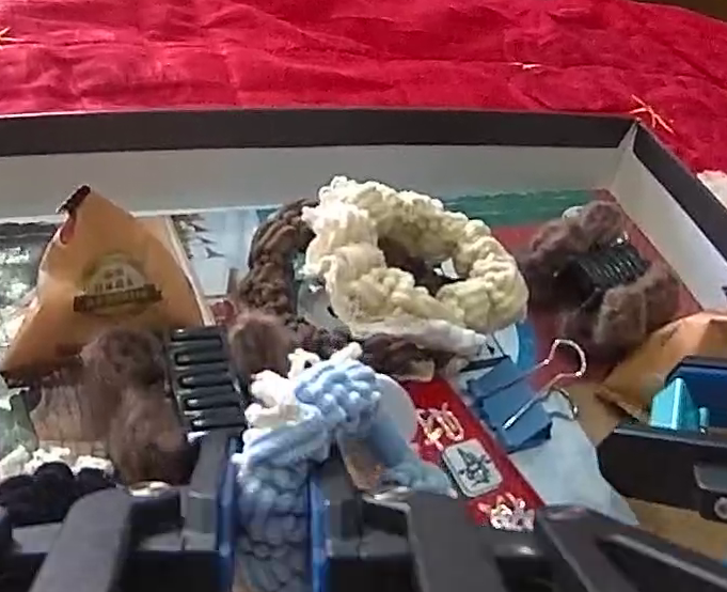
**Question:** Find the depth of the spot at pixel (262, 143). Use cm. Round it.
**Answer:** That's 27 centimeters.

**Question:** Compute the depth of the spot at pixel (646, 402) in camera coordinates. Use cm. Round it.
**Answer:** Looks like 23 centimeters.

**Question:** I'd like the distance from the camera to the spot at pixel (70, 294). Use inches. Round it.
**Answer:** That's 7 inches.

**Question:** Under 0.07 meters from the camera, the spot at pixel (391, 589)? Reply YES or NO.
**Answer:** NO

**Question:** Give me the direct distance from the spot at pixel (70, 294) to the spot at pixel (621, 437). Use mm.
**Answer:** Around 136 millimeters, point to point.

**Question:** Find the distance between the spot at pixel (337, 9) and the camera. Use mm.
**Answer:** I'd say 423 millimeters.

